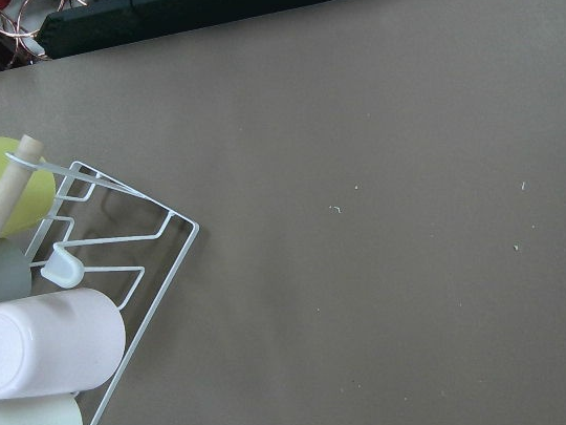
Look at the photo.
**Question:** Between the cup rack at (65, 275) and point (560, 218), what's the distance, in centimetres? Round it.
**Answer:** 39

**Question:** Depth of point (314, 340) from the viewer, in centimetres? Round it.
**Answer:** 43

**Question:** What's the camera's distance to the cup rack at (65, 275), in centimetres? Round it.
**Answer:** 29

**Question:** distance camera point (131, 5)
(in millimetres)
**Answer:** 427

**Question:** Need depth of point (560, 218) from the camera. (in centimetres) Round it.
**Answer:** 42

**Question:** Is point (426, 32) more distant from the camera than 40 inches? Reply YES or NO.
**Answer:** NO

